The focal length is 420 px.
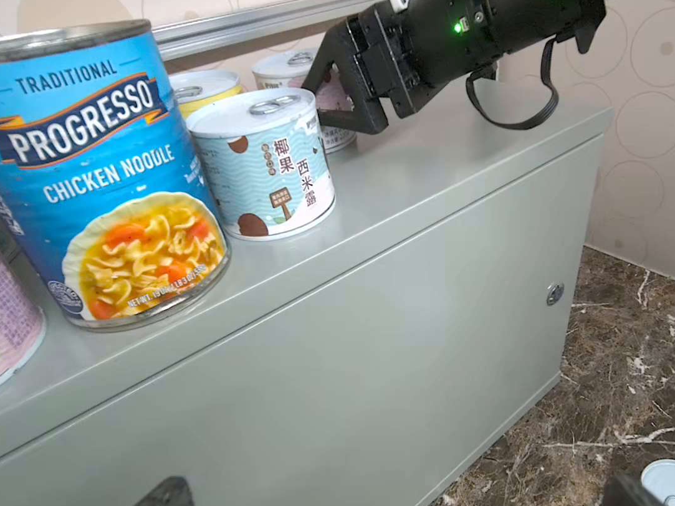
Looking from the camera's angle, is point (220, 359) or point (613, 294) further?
point (613, 294)

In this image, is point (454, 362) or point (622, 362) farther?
point (622, 362)

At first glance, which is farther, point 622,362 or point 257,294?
point 622,362

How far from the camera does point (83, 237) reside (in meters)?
0.187

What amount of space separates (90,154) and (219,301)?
3.17 inches

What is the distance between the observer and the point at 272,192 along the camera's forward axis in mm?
242

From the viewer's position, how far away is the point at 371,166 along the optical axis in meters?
0.315

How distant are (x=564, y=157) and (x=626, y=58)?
1.517 ft

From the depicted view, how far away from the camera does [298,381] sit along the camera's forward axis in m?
0.270

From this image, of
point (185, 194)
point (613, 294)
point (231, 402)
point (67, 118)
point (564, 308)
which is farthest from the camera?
point (613, 294)

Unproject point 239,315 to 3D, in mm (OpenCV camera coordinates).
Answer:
(-49, 31, 227)

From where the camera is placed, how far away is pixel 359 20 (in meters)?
0.259

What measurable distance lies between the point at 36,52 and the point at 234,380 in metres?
0.161

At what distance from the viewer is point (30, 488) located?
0.208 meters

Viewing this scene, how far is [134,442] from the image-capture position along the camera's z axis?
0.740ft

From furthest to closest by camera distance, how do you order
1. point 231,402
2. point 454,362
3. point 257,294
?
point 454,362 > point 231,402 > point 257,294

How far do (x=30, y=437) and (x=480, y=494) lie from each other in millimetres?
418

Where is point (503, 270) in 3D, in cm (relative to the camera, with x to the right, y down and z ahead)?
(14.7, 1.5, 34.9)

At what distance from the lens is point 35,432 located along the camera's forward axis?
0.652ft

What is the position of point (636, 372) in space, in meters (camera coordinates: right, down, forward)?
(0.409, 0.153, 0.512)

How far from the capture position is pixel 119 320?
208mm

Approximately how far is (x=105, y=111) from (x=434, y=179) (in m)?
0.191

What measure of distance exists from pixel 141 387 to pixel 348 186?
16.6 centimetres
